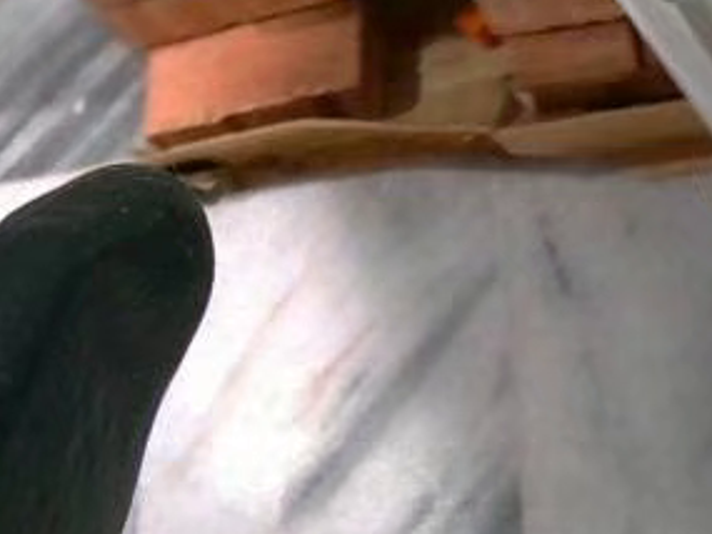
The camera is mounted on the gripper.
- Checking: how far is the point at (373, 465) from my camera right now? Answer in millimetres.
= 781
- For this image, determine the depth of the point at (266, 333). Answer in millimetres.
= 852
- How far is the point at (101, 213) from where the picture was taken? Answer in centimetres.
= 8.5
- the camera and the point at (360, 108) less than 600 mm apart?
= no
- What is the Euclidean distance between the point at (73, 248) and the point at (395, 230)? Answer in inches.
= 29.9
